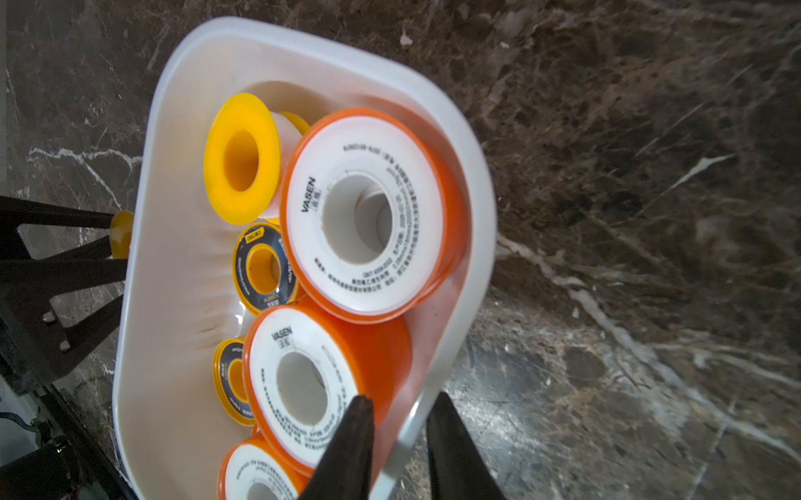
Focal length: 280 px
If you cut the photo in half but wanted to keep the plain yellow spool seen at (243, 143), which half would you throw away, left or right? right
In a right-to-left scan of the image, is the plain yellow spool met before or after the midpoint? after
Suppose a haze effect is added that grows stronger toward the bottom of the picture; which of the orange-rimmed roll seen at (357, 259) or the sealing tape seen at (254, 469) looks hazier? the sealing tape
